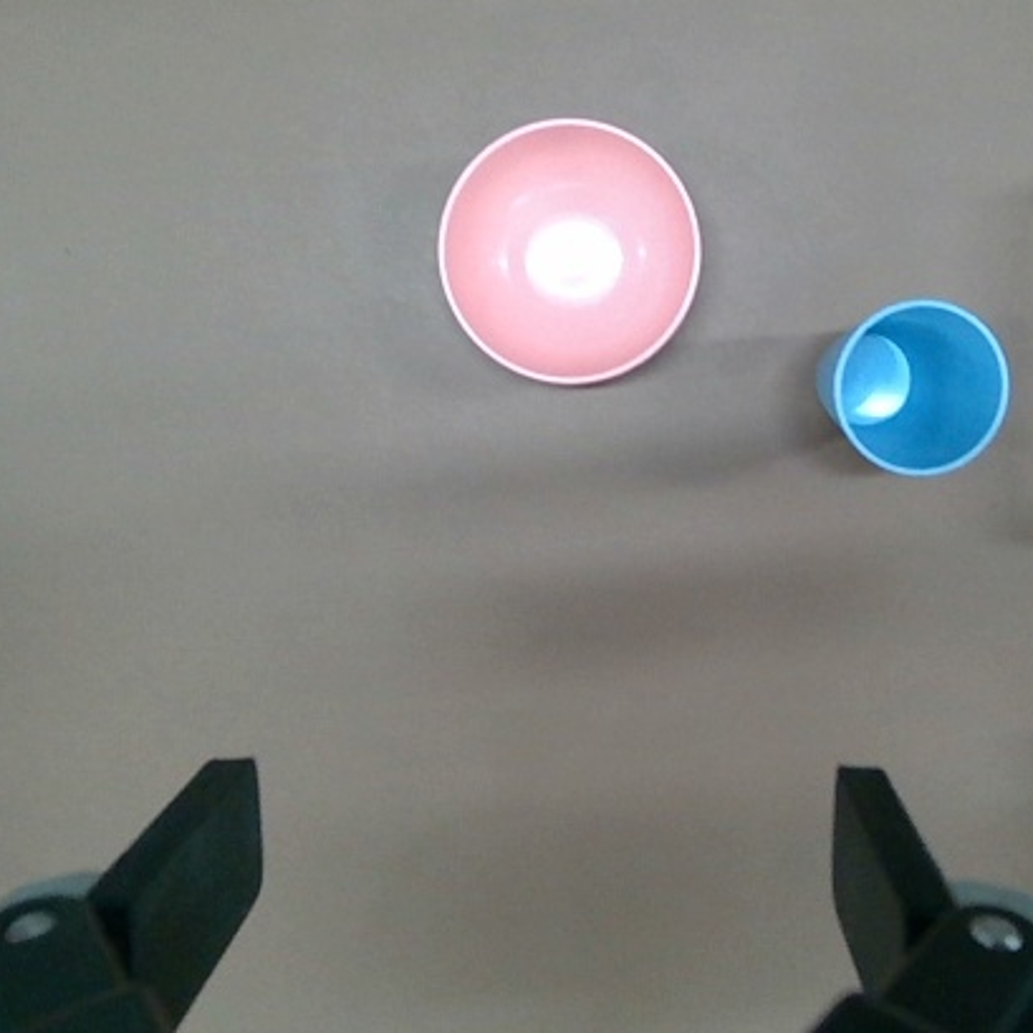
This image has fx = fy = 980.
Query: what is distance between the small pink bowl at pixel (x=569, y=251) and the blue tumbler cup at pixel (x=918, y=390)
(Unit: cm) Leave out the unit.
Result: 21.1
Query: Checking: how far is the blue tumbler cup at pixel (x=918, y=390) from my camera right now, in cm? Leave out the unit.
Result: 55.3
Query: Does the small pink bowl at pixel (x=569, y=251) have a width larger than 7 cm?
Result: yes
